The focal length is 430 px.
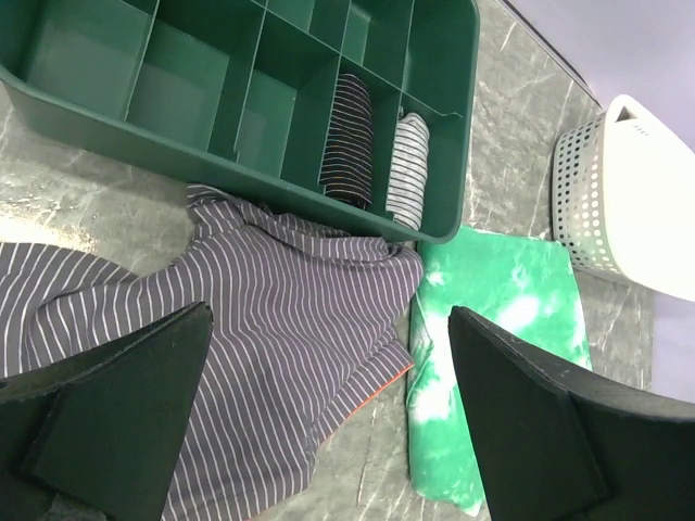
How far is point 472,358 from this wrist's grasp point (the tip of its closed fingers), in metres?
0.051

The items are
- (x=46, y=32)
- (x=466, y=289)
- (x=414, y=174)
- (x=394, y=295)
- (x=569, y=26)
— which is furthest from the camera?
(x=569, y=26)

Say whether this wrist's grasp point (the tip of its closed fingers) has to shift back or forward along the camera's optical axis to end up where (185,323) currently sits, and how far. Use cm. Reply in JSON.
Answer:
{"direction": "back", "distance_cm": 2.5}

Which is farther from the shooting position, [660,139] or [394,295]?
[660,139]

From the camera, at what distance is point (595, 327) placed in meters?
0.622

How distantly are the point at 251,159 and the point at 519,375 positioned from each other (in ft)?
0.919

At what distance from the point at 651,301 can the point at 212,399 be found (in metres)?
0.778

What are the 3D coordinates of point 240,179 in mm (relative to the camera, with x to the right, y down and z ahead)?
(-63, -50, 253)

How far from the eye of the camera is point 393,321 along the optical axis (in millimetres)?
385

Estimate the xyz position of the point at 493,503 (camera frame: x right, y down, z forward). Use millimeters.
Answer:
(36, 59, 104)

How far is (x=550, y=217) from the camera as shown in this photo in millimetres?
571

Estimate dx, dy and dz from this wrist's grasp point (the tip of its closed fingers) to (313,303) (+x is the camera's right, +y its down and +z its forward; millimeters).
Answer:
(-21, 16, 203)

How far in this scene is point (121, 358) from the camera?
0.301 ft

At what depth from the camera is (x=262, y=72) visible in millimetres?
335

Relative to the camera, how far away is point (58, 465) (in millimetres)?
71

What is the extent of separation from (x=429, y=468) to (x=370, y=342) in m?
0.126

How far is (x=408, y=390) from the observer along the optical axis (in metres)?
0.395

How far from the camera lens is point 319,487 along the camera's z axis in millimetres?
344

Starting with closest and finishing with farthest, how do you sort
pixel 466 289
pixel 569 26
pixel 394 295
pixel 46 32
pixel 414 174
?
pixel 46 32 → pixel 414 174 → pixel 394 295 → pixel 466 289 → pixel 569 26

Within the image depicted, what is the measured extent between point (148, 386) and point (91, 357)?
16mm

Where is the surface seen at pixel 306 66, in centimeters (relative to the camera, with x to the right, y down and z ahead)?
(-3.0, -14.9, 32.1)

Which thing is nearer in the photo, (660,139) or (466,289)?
(466,289)

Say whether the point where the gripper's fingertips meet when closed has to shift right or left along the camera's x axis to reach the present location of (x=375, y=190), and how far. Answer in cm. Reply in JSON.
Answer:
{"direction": "right", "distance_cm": 2.8}

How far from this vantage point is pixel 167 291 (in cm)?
26.4

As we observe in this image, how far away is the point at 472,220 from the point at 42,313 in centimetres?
40.3

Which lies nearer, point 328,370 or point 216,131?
point 216,131

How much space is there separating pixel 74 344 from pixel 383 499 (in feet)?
0.942
